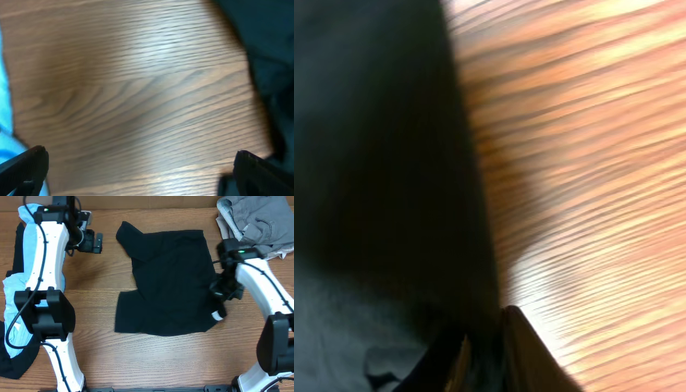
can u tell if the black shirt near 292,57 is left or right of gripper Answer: Right.
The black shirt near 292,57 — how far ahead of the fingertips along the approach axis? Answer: 0.157 m.
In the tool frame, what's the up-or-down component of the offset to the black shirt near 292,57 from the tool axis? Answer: 0.002 m up.
